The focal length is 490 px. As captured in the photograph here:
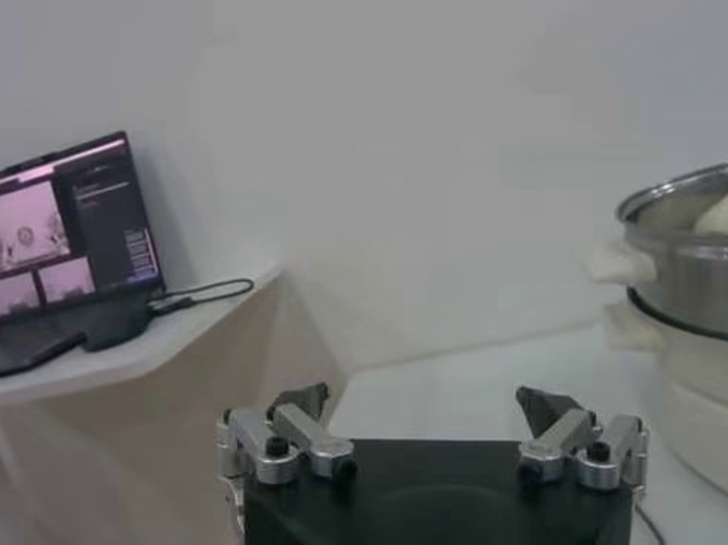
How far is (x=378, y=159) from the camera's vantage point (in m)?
0.714

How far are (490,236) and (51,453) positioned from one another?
3.112 ft

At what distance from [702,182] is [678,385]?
21.0cm

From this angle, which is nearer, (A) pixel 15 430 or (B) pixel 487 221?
(B) pixel 487 221

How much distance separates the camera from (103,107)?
0.782 metres

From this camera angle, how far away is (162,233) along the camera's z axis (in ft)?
2.683

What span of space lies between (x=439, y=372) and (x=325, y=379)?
212 millimetres

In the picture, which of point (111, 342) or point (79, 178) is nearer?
point (111, 342)

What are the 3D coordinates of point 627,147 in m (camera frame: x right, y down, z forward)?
(0.362, -0.172, 0.638)

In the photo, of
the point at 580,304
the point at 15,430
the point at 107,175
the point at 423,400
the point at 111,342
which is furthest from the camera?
the point at 15,430

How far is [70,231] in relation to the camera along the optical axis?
0.805m

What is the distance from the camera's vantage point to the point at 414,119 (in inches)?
27.13

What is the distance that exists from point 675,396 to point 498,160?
0.403m

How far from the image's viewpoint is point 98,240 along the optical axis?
0.796 m

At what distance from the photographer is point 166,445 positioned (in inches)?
36.92

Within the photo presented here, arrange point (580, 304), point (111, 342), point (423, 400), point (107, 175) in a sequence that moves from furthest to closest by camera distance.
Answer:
1. point (107, 175)
2. point (580, 304)
3. point (423, 400)
4. point (111, 342)

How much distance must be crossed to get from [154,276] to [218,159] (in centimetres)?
20.7

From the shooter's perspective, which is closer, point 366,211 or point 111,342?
point 111,342

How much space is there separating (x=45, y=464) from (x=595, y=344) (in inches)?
41.70

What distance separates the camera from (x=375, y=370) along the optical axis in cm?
78.5

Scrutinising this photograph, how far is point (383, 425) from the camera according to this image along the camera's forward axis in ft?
2.039

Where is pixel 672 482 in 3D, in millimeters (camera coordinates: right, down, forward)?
(263, 179, 390)

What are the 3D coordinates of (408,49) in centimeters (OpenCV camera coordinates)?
(6.2, -30.7, 66.7)
